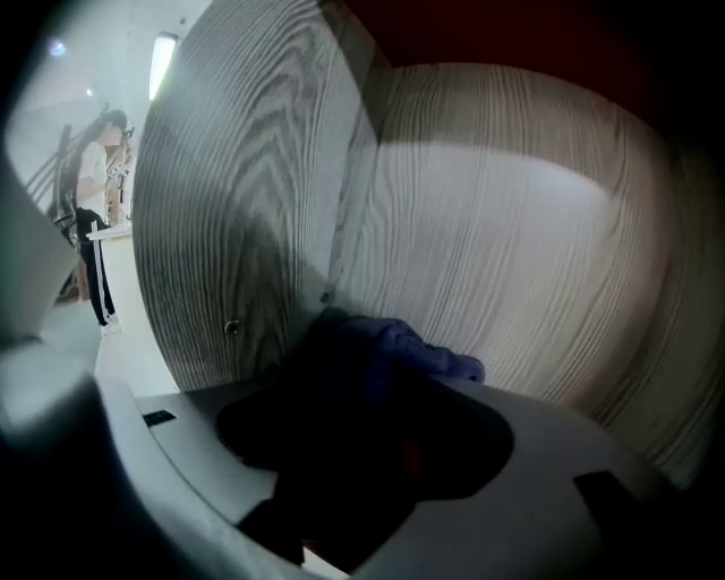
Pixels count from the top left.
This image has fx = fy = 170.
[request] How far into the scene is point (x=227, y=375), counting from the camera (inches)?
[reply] It's about 3 in away.
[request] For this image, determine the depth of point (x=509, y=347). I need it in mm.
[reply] About 97 mm from the camera.
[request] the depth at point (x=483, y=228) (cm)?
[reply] About 9 cm from the camera.
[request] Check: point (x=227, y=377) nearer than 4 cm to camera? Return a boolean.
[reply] false
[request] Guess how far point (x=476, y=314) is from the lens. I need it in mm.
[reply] 106 mm.
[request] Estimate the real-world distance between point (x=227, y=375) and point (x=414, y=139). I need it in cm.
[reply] It comes to 19 cm.
